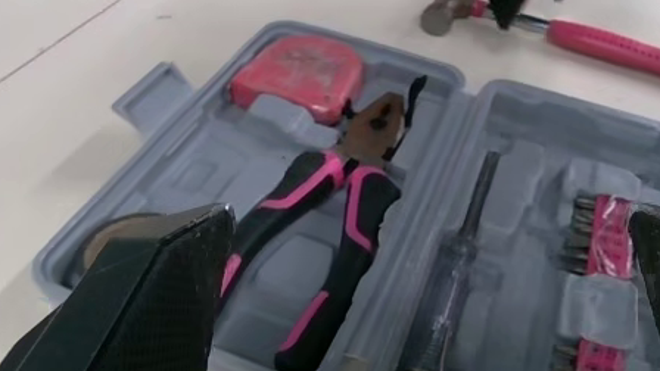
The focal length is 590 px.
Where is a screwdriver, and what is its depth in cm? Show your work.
Pixel: (448, 286)
Edges: (432, 268), (469, 277)
Size in pixels = sqrt((469 - 432)^2 + (277 - 268)^2) = 38 px
Physical size: about 1.5 cm
Depth = focal length * physical size / size in pixels = 590 * 1.5 / 38 = 23.3 cm
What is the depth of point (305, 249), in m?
0.235
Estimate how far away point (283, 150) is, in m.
0.272
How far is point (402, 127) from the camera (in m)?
0.284
